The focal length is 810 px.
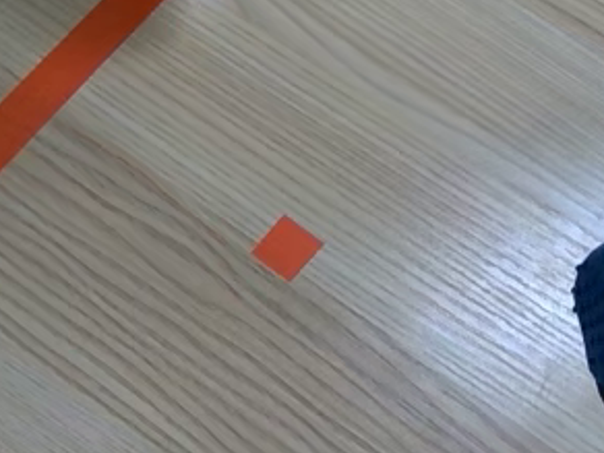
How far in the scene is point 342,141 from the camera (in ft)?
1.061

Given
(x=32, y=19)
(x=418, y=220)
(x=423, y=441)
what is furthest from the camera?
(x=32, y=19)

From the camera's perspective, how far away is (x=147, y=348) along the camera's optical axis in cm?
29.3

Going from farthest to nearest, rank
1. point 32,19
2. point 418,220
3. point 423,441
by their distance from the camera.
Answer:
point 32,19 → point 418,220 → point 423,441

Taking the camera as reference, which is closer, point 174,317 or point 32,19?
point 174,317

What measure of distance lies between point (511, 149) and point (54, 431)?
20.3cm

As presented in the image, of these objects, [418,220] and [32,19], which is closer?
[418,220]

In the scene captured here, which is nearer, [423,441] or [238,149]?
[423,441]

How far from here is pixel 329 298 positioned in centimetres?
30.1

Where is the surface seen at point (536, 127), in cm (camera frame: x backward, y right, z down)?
(-32.8, 9.6, -4.1)

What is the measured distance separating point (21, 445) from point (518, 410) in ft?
0.573

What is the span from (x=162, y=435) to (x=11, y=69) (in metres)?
0.159

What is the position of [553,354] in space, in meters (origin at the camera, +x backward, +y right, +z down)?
(-0.296, 0.094, 0.048)

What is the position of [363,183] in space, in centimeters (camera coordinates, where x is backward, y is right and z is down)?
(-31.8, 2.4, -1.7)

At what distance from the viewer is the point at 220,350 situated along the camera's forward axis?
0.293 metres

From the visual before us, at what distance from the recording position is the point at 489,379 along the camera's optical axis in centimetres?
29.2

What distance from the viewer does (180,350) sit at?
0.961ft

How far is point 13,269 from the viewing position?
0.990 feet

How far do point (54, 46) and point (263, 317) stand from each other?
0.465 feet

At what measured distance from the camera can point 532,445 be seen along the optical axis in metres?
0.284

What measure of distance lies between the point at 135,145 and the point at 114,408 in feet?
0.333

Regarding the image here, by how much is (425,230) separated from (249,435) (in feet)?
0.332

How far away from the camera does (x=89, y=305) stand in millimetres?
298
